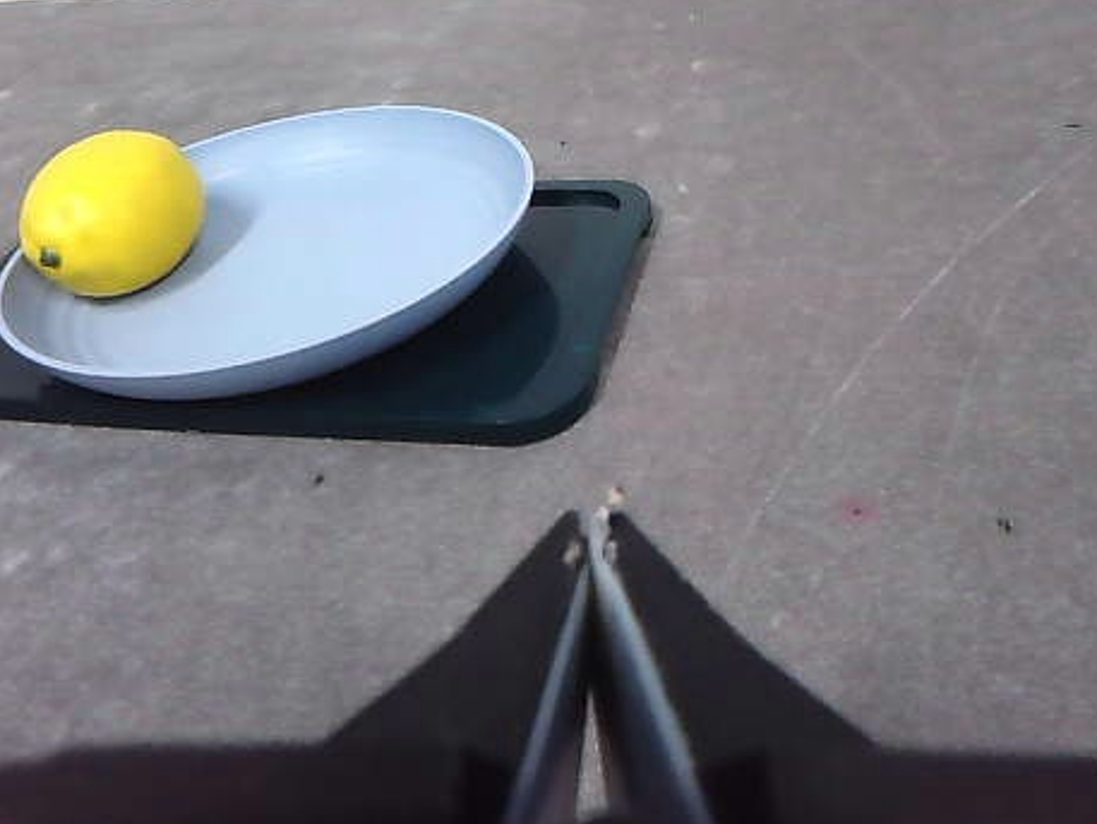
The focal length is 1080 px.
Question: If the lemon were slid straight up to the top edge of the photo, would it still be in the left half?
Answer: yes

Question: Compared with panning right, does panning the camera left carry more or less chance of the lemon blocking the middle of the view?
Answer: more

